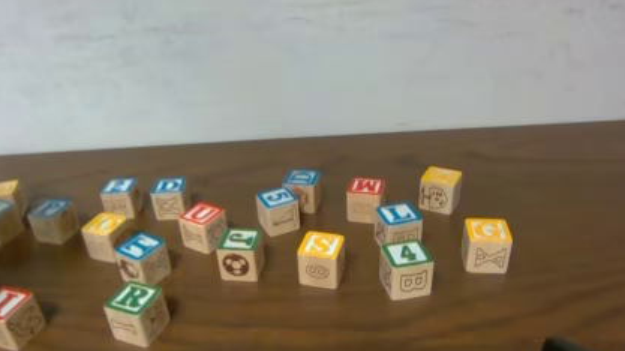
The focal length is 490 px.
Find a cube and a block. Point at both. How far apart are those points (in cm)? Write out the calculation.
Cube: pixel (486, 239), depth ≈ 35.6 cm
Block: pixel (9, 320), depth ≈ 32.7 cm
Offset in the image plane ≈ 33.9 cm
Depth offset = 35.6 − 32.7 = 2.9 cm
Distance = √(offset in the image plane² + depth offset²) = √(33.9² + 2.9²) = 34.0 cm
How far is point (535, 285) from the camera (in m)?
0.351
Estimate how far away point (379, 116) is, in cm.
60.0
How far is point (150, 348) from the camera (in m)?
0.331
